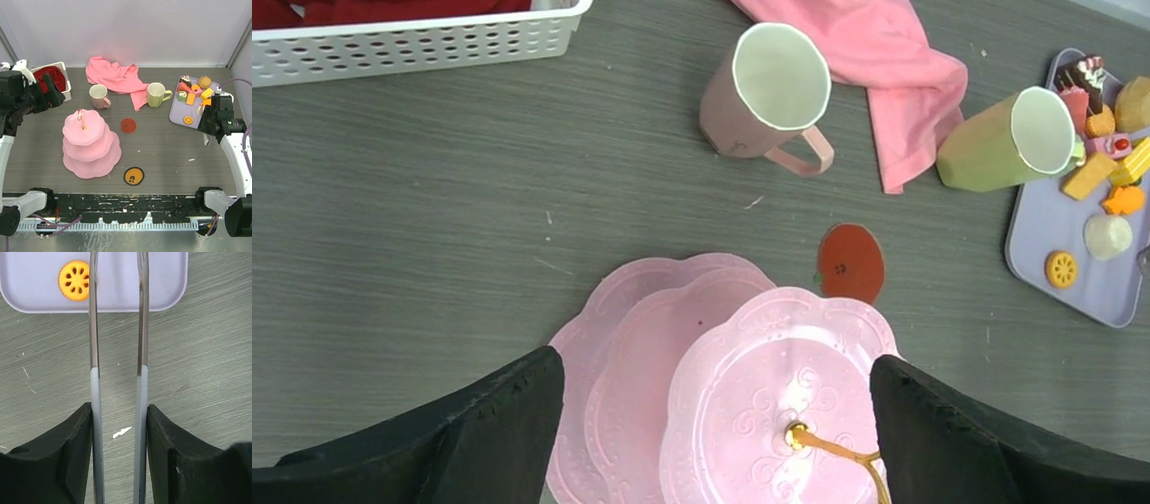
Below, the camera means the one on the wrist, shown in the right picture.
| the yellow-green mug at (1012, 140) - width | 3.0 in |
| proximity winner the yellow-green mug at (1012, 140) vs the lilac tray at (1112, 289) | The yellow-green mug |
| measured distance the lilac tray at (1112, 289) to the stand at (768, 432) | 24.2 in |
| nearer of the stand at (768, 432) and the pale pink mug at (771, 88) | The stand |
